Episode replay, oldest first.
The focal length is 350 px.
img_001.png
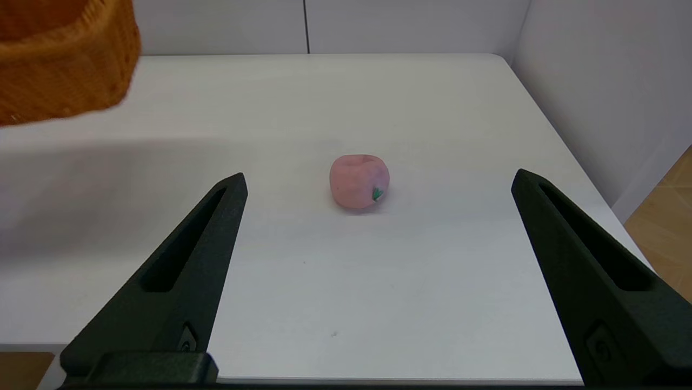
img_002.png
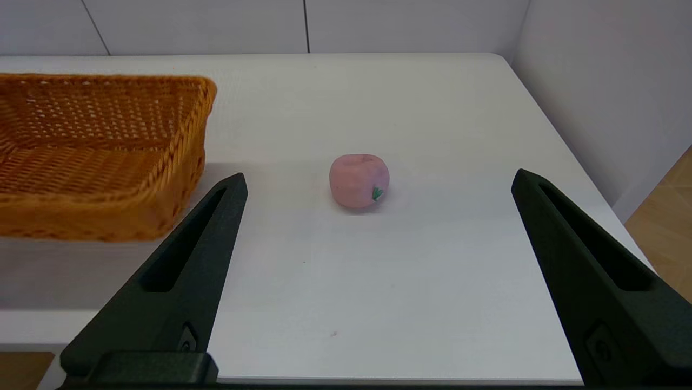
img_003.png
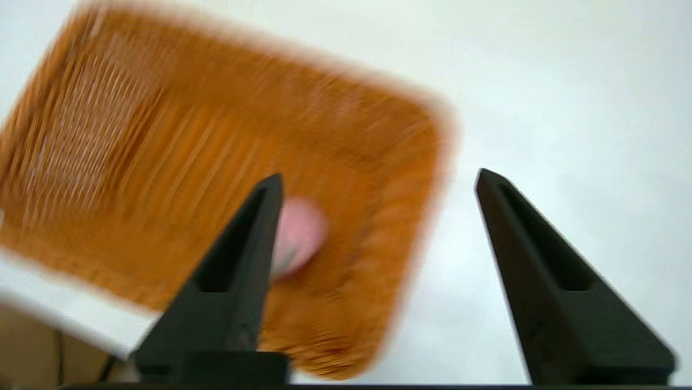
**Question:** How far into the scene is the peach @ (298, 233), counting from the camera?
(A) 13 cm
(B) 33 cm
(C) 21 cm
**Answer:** (B)

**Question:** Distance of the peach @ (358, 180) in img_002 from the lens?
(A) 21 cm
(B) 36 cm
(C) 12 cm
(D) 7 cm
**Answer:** (B)

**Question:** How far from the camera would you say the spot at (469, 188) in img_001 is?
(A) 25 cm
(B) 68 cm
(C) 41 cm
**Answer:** (C)

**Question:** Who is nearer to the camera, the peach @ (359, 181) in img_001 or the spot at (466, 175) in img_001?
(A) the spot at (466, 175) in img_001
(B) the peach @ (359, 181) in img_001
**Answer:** (B)

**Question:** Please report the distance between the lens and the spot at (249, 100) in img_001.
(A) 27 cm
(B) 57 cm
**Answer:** (B)

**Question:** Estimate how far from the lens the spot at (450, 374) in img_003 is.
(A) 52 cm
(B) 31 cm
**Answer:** (B)

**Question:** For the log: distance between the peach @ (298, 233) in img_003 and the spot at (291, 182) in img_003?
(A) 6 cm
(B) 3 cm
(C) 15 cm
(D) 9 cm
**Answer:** (A)

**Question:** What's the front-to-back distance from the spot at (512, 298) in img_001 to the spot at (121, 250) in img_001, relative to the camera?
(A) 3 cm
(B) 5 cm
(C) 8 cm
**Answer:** (B)

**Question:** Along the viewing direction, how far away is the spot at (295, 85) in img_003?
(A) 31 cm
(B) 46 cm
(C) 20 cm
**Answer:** (A)

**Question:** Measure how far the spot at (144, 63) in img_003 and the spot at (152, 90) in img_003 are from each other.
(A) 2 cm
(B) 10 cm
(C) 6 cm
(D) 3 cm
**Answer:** (D)

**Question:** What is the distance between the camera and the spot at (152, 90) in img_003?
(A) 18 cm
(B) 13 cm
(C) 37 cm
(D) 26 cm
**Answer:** (C)

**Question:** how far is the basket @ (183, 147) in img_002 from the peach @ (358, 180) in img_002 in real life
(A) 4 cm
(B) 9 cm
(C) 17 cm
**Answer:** (C)

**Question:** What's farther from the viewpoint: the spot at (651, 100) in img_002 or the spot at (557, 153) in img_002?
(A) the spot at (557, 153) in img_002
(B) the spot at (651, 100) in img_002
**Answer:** (A)

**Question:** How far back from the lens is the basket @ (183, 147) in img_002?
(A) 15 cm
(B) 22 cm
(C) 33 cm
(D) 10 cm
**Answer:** (C)

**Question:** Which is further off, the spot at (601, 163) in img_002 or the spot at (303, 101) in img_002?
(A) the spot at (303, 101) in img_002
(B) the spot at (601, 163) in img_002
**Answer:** (A)

